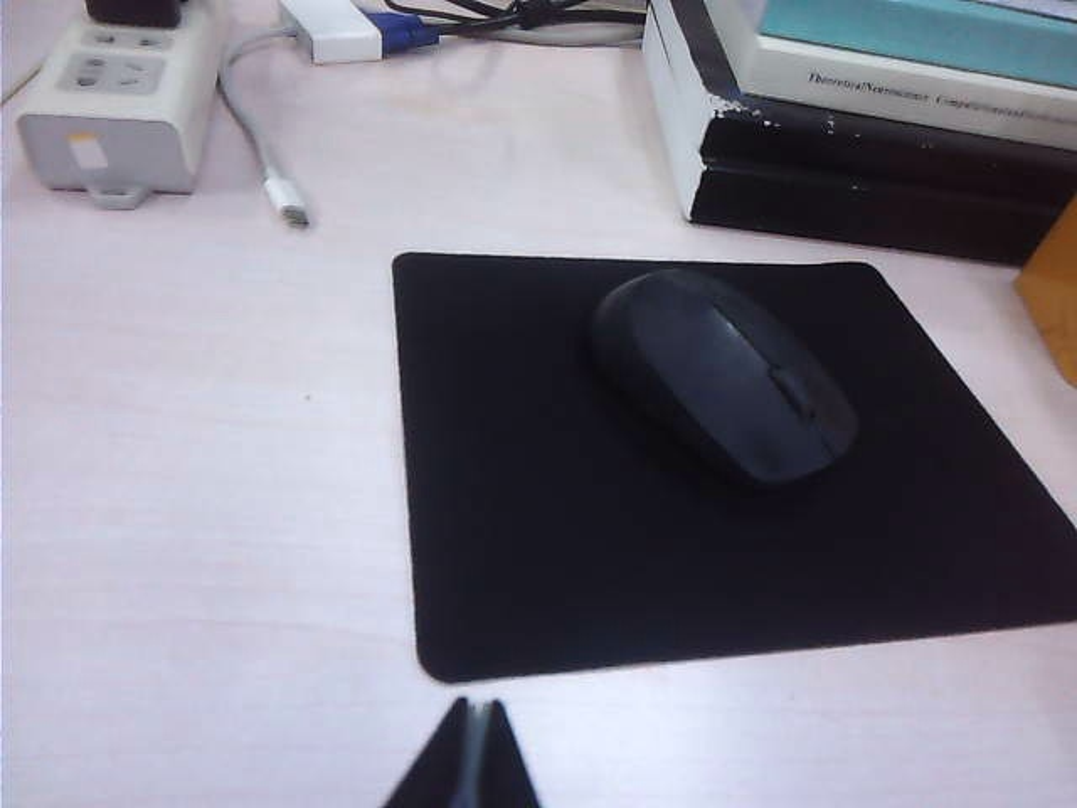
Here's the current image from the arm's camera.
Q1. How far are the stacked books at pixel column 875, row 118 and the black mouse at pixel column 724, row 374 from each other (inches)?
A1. 7.8 in

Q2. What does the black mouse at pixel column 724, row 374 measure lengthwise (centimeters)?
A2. 9.3 cm

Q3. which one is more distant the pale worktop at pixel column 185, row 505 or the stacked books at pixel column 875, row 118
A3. the stacked books

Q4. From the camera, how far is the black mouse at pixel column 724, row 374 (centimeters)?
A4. 23.8 cm

